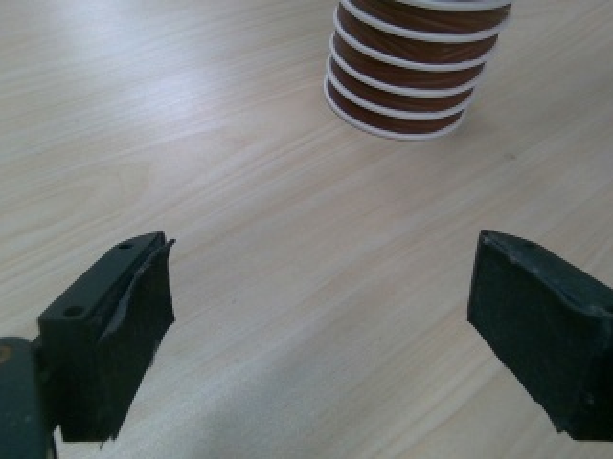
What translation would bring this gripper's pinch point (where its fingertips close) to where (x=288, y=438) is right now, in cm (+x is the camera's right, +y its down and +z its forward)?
(-0.9, 6.3, 2.3)

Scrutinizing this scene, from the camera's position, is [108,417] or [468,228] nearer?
[108,417]

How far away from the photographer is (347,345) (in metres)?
0.16

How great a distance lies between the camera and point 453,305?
17.5cm

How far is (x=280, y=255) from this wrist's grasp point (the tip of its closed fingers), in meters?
0.07

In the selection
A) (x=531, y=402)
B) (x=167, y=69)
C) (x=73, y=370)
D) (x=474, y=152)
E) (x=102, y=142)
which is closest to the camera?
(x=73, y=370)

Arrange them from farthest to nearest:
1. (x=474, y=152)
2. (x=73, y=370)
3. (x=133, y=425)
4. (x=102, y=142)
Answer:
(x=474, y=152) → (x=102, y=142) → (x=133, y=425) → (x=73, y=370)

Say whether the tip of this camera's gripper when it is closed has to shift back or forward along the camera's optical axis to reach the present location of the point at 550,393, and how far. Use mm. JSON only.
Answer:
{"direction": "back", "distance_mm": 36}

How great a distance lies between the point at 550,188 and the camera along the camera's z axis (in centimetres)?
22.5

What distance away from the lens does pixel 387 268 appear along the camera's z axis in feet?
0.60

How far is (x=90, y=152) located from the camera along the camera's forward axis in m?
0.21

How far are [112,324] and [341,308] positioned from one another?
0.11m

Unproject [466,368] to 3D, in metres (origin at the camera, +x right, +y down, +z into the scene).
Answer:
(0.059, 0.052, 0.158)

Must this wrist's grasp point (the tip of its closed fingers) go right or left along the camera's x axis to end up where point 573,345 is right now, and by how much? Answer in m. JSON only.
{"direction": "right", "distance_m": 0.041}

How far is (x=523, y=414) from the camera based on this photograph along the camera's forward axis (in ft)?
0.49

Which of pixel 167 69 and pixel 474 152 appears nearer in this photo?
pixel 474 152

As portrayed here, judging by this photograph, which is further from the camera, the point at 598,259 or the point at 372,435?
the point at 598,259

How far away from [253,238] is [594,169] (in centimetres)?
19.3

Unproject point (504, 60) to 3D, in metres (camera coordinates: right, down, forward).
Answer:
(0.141, -0.122, 0.306)

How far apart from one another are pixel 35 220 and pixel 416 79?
19.3 cm

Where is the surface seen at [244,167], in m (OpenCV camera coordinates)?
(-0.032, -0.032, 0.212)

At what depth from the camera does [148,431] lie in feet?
0.43

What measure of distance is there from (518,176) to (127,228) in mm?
200

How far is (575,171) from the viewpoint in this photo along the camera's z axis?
9.27 inches

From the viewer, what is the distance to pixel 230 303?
16.4cm

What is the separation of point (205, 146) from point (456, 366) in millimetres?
158

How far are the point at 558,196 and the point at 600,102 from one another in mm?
108
